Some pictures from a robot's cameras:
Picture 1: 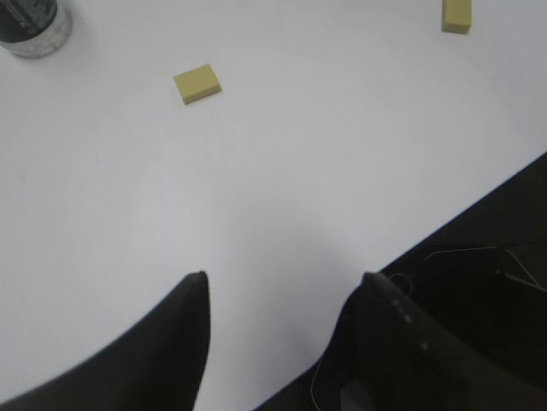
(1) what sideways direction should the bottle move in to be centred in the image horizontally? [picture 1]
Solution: right
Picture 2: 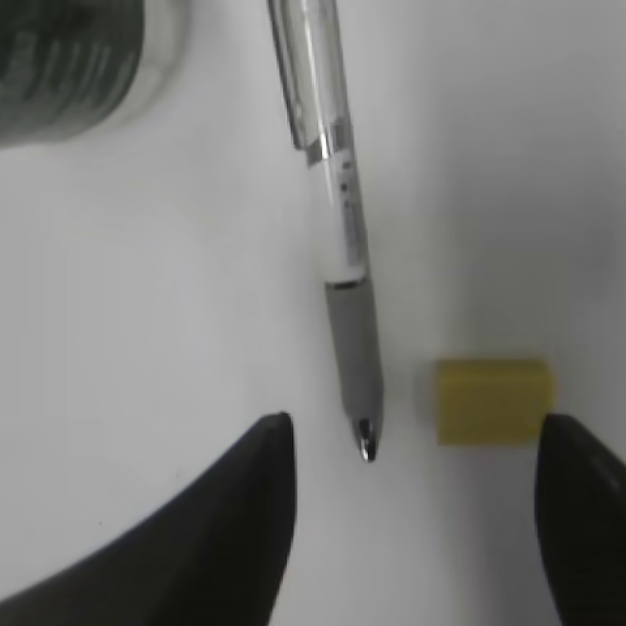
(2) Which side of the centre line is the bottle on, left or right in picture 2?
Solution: left
